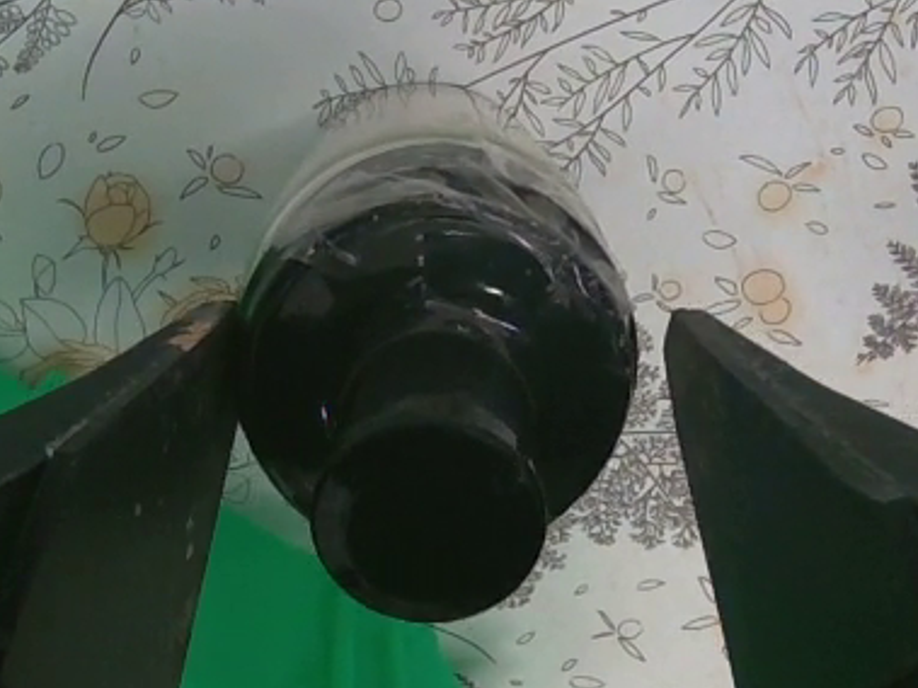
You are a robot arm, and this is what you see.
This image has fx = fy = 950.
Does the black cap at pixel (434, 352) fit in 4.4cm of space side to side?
Yes
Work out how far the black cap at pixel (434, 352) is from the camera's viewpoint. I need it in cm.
About 10.9cm from the camera.
